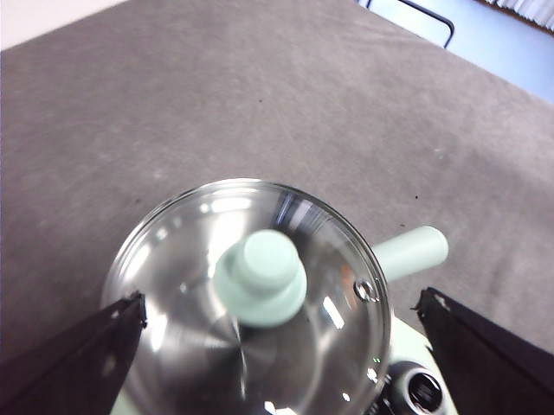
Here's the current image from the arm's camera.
**Question:** Starting from the current fingertip position, how should the arm move in the gripper frame to reach the lid at (206, 359)?
a. 41 mm to the right; 74 mm down; 59 mm forward
b. 41 mm to the left; 74 mm down; 59 mm forward
c. 41 mm to the right; 74 mm up; 59 mm forward
d. 41 mm to the left; 74 mm up; 59 mm forward
**Answer:** b

